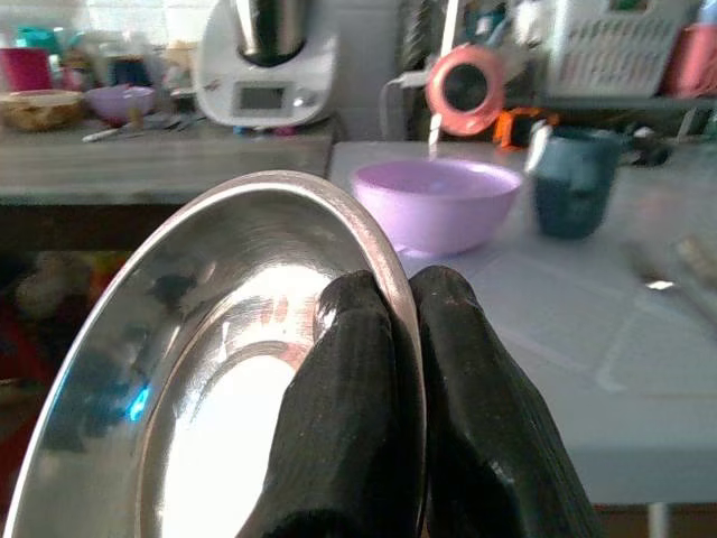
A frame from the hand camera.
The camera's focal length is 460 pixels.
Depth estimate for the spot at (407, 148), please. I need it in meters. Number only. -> 0.830
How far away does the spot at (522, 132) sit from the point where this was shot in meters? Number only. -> 0.784
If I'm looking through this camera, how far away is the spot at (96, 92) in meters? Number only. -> 1.014
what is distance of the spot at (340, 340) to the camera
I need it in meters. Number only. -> 0.069
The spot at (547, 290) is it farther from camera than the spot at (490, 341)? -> yep
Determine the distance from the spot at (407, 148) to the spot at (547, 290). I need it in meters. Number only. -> 0.549
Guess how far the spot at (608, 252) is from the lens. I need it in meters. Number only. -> 0.396
